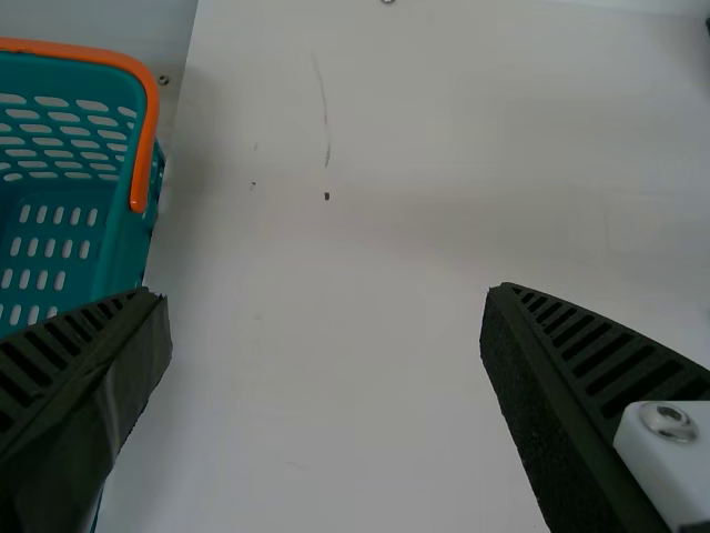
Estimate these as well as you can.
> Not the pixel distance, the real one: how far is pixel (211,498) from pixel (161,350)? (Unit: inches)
That's roughly 8.6 in.
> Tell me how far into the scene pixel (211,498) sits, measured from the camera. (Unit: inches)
I'd say 11.0 in.
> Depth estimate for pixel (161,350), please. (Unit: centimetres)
Close to 10.9 cm.
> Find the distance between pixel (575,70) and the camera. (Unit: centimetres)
Maybe 39.5 cm.
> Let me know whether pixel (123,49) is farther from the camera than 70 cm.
No
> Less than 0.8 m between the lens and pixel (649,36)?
Yes
